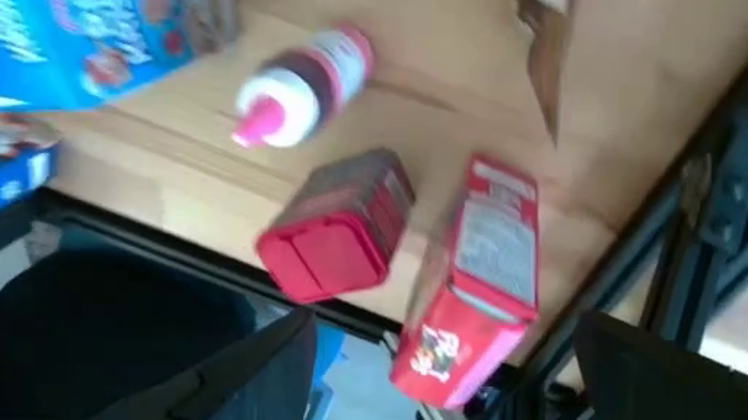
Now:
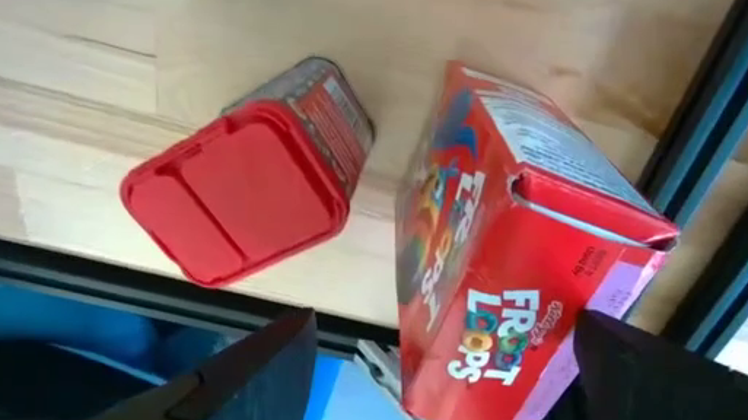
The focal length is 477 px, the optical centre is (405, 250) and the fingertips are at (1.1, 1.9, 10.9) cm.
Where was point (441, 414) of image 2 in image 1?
[407, 389]
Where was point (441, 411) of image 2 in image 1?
[407, 387]
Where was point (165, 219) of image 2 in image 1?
[280, 263]
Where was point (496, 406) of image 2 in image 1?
[436, 392]
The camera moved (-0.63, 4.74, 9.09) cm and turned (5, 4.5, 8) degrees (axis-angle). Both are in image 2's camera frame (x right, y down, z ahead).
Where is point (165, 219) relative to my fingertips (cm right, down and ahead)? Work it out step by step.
Same point in image 1: (280, 263)
Lens distortion: small
Without the rotation = (280, 263) rotated by (-5, -4.5, -8) degrees = (244, 326)
Parallax in y = 326 - 219 = 107 px
Pixels from centre = 326 - 250 = 76 px
Depth = (focal length * move down - pixels from centre * move ahead) / parallax = (477 * 4.74 - 76 * 9.09) / 107 = (2260.98 - 690.84) / 107 = 1570.14 / 107 = 14.7 cm
Right of the camera = (x - centre x) * depth / focal length = (165 - 405) * 14.7 / 477 = -7.4 cm
Down from the camera = (y - centre y) * depth / focal length = (219 - 250) * 14.7 / 477 = -1.0 cm
From the fingertips = (right, down, depth) - fingertips = (-7.4, -1.0, 14.7) - (1.1, 1.9, 10.9) = (-8.5, -2.9, 3.8) cm
Would the fingertips close on that exact spot? no
